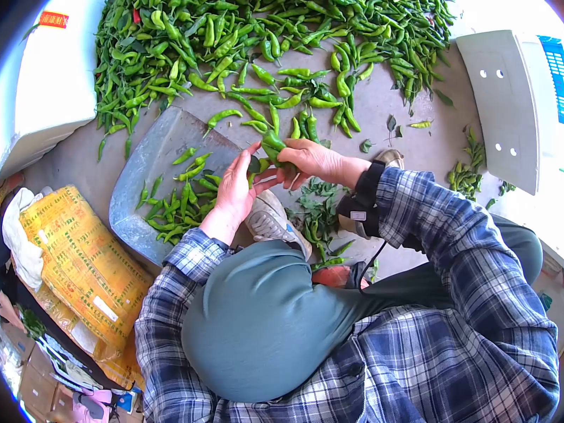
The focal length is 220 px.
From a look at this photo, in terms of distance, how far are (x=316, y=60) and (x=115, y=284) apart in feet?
2.53

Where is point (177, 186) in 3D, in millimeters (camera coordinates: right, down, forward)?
(-265, -64, 499)

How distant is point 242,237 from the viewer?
54.2cm

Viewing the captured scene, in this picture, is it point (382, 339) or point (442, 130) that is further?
point (442, 130)

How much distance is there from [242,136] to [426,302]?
0.48 metres

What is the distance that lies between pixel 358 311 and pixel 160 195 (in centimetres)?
52.2

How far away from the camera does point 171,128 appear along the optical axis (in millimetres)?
434

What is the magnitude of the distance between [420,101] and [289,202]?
0.47 m

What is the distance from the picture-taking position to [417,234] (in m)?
0.27

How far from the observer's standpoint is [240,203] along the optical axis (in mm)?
348

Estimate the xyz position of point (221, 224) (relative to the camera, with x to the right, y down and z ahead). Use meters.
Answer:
(-0.094, 0.019, 0.325)

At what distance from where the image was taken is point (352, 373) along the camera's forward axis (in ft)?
0.43

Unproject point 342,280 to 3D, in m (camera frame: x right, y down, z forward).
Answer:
(0.164, 0.188, 0.558)

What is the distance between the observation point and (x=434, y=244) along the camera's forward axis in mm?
240

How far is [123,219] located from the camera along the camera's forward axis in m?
0.45

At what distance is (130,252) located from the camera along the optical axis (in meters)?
0.57

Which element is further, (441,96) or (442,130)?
(442,130)

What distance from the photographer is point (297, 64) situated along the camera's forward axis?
0.41m

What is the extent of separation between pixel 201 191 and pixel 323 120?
1.092ft

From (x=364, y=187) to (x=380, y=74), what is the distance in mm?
352

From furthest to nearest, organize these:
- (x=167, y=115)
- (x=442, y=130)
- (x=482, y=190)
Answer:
(x=482, y=190), (x=442, y=130), (x=167, y=115)

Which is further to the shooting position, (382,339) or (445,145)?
(445,145)

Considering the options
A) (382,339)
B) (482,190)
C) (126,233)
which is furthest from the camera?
(482,190)
